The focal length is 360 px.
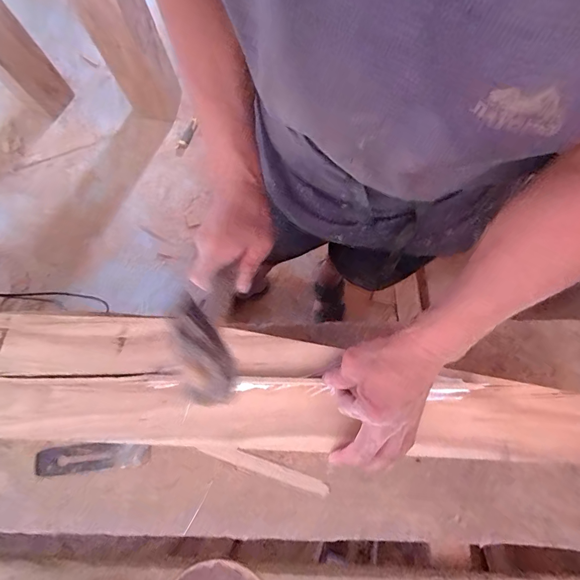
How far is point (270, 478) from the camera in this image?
556 mm

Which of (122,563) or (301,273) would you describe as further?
(301,273)

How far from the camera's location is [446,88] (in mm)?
207

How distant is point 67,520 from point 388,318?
1.02 metres

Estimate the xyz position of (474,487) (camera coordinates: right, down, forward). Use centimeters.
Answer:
(27.3, 29.2, 53.9)

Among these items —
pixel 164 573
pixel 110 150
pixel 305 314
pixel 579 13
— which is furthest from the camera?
pixel 110 150

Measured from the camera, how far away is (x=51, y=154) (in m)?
1.53

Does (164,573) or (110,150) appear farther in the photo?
(110,150)

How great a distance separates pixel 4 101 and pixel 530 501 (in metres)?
2.19

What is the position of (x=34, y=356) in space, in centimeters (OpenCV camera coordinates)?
(-31.6, 8.2, 45.2)

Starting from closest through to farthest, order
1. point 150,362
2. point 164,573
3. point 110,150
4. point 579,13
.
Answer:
point 579,13 < point 150,362 < point 164,573 < point 110,150

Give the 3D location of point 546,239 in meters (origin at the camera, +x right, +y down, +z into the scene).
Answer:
(0.195, -0.038, 0.277)

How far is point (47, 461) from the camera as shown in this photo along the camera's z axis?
0.56 metres

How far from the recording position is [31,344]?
1.497ft

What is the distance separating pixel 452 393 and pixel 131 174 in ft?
4.82

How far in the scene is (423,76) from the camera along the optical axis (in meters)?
0.21

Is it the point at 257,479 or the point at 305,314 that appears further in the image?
the point at 305,314

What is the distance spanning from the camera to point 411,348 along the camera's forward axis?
1.116 ft

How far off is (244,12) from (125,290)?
51.20 inches

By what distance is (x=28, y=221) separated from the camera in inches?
56.96

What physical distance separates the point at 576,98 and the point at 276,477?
559 mm

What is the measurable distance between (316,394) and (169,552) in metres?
0.35

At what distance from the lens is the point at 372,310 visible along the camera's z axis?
1297 millimetres
